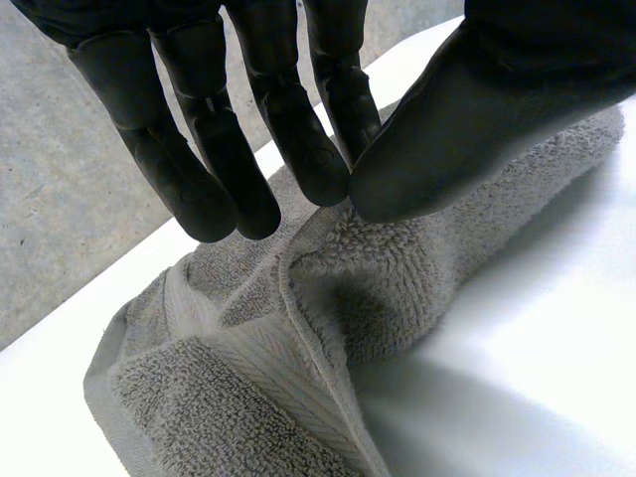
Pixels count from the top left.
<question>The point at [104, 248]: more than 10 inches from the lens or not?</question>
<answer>yep</answer>
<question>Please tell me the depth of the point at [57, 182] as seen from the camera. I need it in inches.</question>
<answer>Relative to the camera, the point at [57, 182] sits at a depth of 21.6 inches.</answer>
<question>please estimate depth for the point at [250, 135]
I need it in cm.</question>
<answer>Along the camera's viewing axis, the point at [250, 135] is 71.7 centimeters out.</answer>
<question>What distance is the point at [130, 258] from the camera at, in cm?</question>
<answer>The point at [130, 258] is at a depth of 57.9 centimeters.</answer>
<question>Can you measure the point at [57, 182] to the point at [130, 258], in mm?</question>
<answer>A string stretched from the point at [57, 182] to the point at [130, 258] would measure 146 millimeters.</answer>
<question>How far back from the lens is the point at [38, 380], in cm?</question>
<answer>The distance from the camera to the point at [38, 380] is 41.1 centimeters.</answer>
